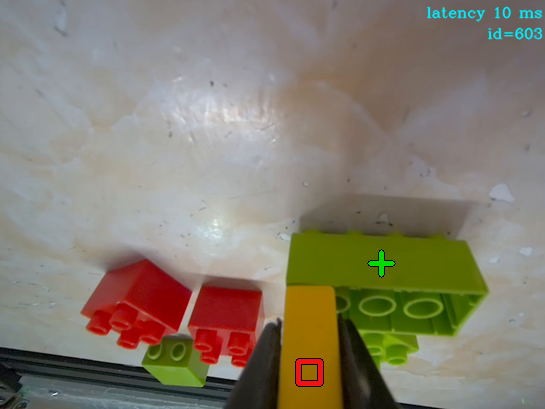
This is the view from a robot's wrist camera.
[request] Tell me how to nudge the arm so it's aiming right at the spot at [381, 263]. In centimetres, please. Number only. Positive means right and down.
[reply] (+2.4, -2.4)
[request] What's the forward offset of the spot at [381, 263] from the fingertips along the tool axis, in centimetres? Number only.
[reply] 0.8
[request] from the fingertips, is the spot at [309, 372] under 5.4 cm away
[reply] Yes
